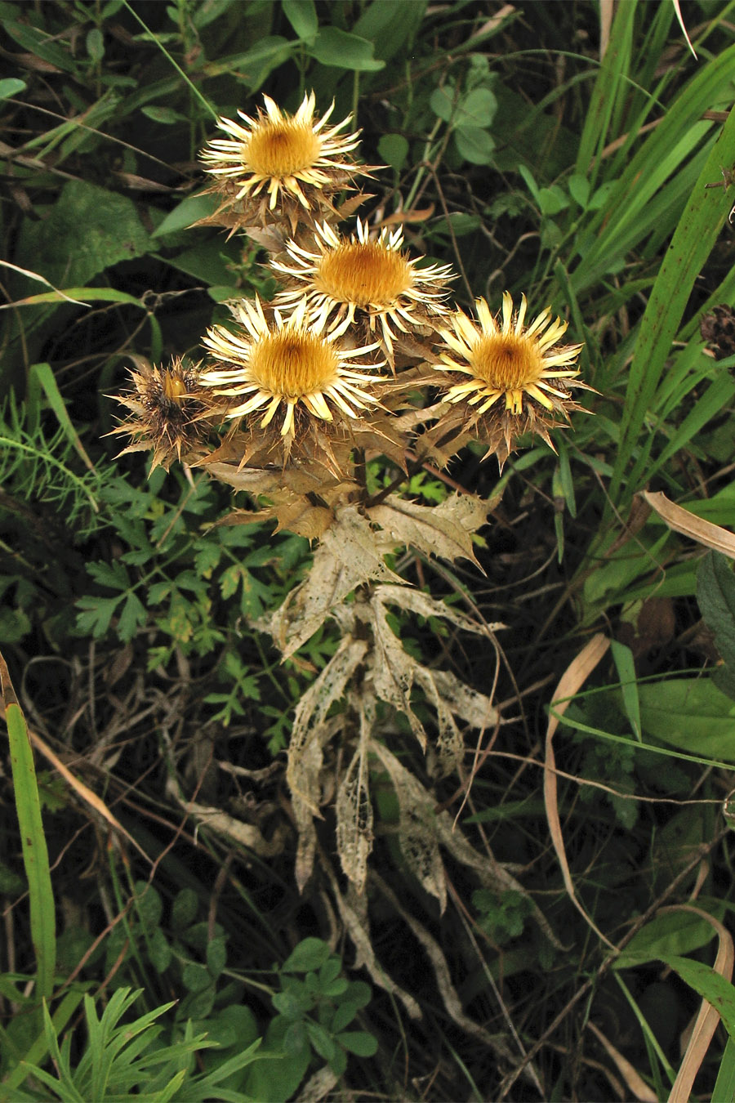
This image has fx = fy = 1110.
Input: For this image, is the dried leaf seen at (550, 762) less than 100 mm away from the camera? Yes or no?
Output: no
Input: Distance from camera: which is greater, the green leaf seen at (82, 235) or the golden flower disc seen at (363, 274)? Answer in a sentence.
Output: Of the green leaf seen at (82, 235) and the golden flower disc seen at (363, 274), the one with the larger depth is the green leaf.
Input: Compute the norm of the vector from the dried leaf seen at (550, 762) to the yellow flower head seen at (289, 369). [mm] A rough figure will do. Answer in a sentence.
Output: Measured point to point, the dried leaf seen at (550, 762) and the yellow flower head seen at (289, 369) are 109 mm apart.
